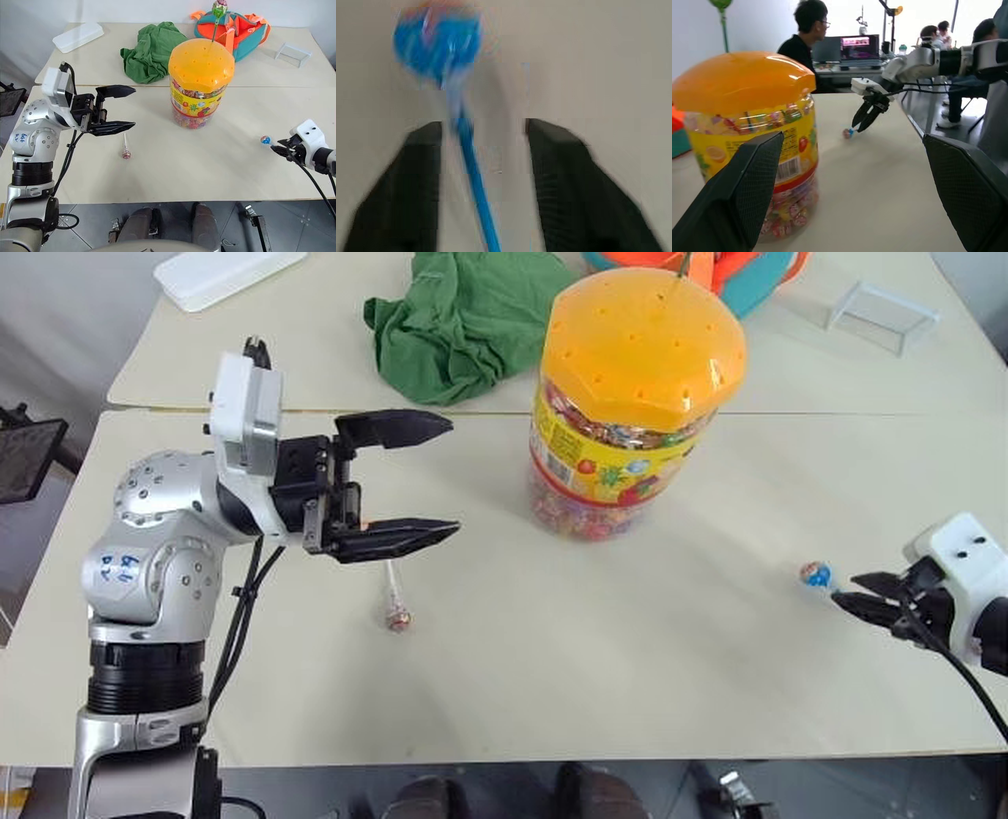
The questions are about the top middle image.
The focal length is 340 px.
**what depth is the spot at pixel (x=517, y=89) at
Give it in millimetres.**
124mm

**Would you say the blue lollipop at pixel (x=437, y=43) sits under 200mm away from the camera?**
yes

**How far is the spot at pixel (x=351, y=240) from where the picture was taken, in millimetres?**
62mm

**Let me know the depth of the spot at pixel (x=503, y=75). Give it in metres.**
0.123m

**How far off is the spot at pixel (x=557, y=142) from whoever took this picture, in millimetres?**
80mm

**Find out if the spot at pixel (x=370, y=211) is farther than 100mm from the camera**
no

